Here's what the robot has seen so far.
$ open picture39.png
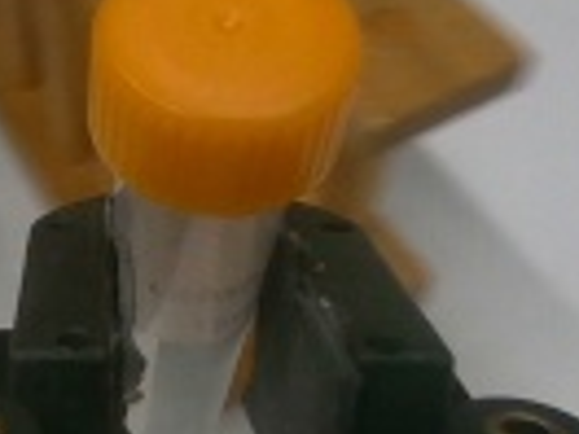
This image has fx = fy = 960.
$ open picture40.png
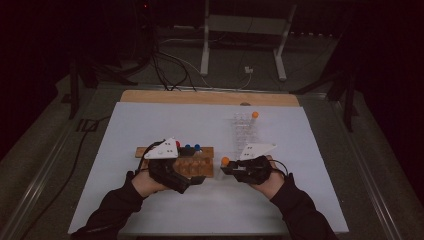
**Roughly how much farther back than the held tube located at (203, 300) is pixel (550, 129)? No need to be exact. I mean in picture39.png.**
0.20 m

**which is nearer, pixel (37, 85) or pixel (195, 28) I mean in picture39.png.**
Pixel (195, 28)

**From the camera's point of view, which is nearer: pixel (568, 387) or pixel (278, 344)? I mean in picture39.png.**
Pixel (278, 344)

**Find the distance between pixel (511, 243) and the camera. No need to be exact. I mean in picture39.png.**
0.26 m

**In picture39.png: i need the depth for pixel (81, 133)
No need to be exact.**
0.23 m

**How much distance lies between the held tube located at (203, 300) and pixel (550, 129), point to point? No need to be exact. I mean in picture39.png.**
0.22 m

